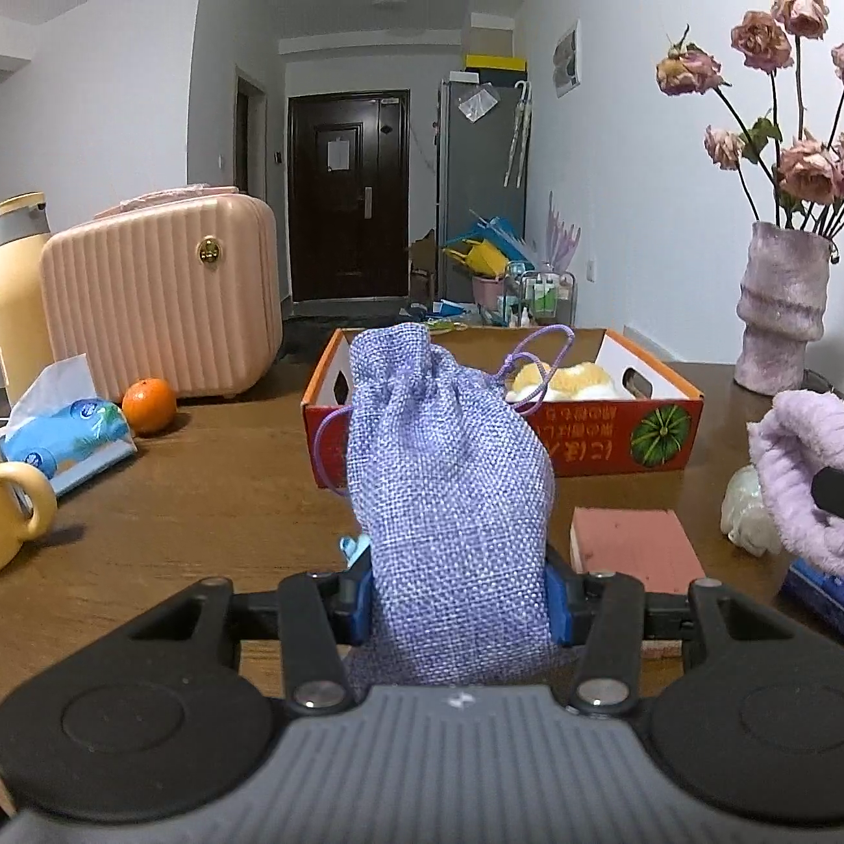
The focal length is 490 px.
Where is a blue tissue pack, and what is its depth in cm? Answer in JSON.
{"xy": [64, 435], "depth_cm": 32.7}
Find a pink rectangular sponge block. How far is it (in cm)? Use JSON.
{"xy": [635, 549], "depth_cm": 26.1}
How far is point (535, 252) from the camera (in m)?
2.62
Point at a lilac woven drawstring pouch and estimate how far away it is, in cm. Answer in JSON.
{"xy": [447, 468], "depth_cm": 13.7}
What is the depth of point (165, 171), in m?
2.01
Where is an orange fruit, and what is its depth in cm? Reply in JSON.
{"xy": [150, 406], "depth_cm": 42.5}
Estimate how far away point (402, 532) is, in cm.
12.2
